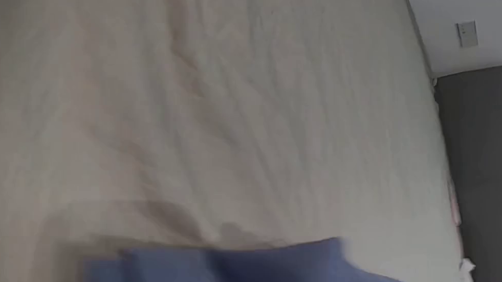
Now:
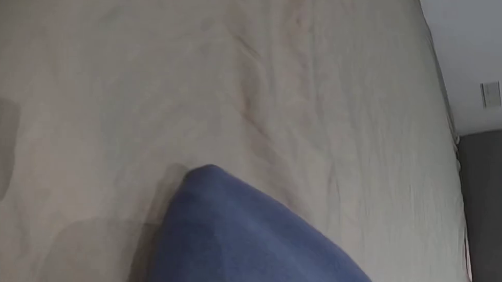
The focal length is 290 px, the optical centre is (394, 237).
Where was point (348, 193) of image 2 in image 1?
[310, 134]
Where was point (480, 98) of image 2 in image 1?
[456, 38]
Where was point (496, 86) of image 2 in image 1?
[472, 26]
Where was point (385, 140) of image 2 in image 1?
[353, 78]
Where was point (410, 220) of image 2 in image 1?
[387, 163]
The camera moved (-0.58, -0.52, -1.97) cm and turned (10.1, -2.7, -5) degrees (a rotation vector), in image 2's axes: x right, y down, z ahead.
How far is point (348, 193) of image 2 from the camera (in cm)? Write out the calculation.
Same point in image 1: (310, 134)
Lens distortion: too large to triangulate
Estimated depth ≈ 17.5 cm
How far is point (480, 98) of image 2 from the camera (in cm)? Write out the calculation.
Same point in image 1: (456, 38)
Lens distortion: too large to triangulate
Estimated depth ≈ 144.5 cm
